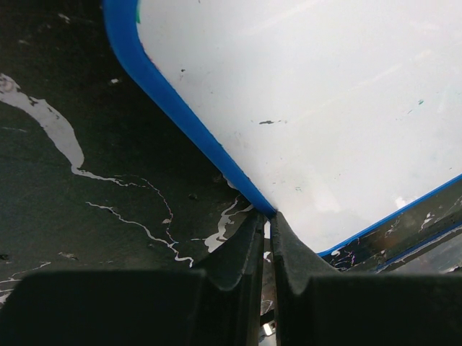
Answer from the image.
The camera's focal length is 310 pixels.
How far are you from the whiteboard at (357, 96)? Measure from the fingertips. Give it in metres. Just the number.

0.069

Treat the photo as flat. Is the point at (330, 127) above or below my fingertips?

above

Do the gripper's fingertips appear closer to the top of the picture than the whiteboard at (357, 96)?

no

